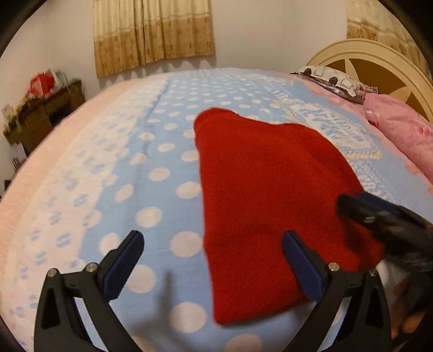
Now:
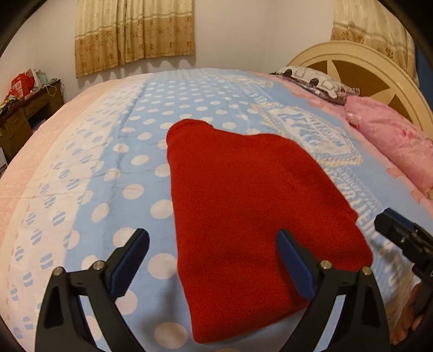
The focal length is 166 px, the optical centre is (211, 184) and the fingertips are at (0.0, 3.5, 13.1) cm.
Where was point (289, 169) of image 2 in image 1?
[313, 156]
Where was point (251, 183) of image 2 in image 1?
[277, 167]
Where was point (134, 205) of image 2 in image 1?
[160, 186]
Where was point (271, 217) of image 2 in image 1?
[296, 199]
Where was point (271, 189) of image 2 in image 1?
[296, 173]
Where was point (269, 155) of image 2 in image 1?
[294, 142]
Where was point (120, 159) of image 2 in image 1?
[146, 146]
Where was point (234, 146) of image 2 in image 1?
[260, 134]
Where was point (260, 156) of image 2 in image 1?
[285, 143]
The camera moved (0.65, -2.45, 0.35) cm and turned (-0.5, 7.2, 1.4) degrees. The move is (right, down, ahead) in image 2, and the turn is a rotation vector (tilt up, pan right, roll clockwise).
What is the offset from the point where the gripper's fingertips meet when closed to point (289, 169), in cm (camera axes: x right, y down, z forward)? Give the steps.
Same point in image 1: (313, 156)
Lens distortion: too large to triangulate
Depth by eye ≈ 18.9 cm
Right of the camera ≈ 9.6 cm
Down from the camera ≈ -1.9 cm
From the fingertips = (right, down, depth) - fingertips = (9.6, -1.9, 18.9) - (0.0, 3.5, 13.1) = (9.6, -5.4, 5.8) cm
Between the fingers? no
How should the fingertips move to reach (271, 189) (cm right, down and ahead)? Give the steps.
Same point in image 1: (296, 173)
Lens distortion: too large to triangulate
Depth by eye ≈ 16.1 cm
Right of the camera ≈ 6.0 cm
Down from the camera ≈ 0.5 cm
From the fingertips = (right, down, depth) - fingertips = (6.0, 0.5, 16.1) - (0.0, 3.5, 13.1) = (6.0, -3.0, 3.0) cm
Between the fingers? no
